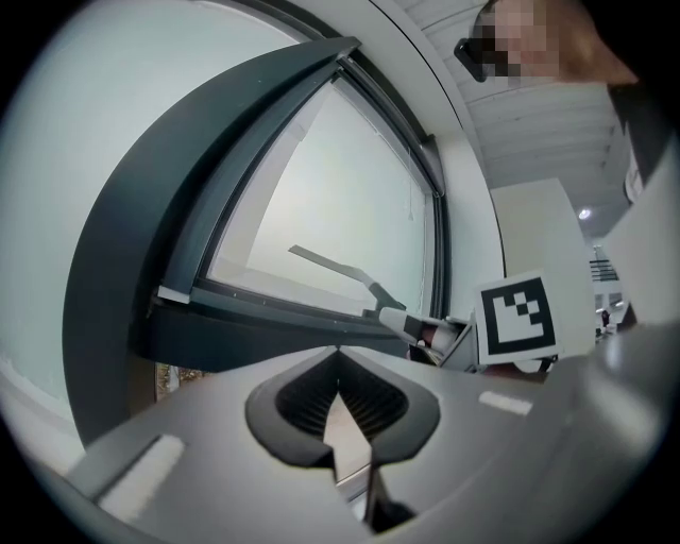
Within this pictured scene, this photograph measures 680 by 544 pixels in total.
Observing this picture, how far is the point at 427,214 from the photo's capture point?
2.571ft

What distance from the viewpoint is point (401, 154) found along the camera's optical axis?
621mm

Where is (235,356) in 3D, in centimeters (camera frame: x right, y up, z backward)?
(-11.7, -9.8, -15.1)

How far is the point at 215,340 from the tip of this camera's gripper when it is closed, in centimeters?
14.4

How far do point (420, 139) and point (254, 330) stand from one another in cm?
163.0

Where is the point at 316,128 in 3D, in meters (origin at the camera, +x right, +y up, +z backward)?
(-0.058, 0.370, -0.334)

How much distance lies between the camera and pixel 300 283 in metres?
0.29

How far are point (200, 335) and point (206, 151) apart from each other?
185mm

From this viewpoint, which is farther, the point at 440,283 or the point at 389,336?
the point at 440,283

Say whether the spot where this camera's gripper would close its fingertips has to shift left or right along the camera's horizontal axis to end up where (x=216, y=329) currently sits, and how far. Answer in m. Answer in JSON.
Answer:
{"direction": "left", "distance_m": 0.138}

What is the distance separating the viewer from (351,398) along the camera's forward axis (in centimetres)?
8.7

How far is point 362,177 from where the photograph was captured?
0.45m

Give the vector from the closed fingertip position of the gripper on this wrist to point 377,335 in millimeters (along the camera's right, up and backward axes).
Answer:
(77, -88, -220)

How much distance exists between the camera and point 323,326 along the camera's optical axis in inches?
9.03

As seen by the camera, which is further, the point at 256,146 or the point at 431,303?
the point at 431,303

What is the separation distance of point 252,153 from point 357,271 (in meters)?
0.24

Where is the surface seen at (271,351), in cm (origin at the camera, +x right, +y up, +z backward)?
(-8.4, -10.2, -18.1)

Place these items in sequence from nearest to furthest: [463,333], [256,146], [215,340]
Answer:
[463,333]
[215,340]
[256,146]

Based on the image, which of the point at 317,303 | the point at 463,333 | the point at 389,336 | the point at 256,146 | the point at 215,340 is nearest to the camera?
the point at 463,333

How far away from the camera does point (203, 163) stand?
0.11 m

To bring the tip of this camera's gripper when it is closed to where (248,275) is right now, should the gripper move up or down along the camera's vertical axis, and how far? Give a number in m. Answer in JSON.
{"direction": "up", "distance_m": 0.045}

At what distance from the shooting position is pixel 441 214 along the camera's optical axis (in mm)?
741

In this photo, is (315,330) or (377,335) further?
(377,335)

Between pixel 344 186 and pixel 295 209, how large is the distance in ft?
0.56

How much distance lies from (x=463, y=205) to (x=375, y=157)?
0.59 meters

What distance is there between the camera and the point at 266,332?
0.582 ft

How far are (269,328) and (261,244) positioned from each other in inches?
5.49
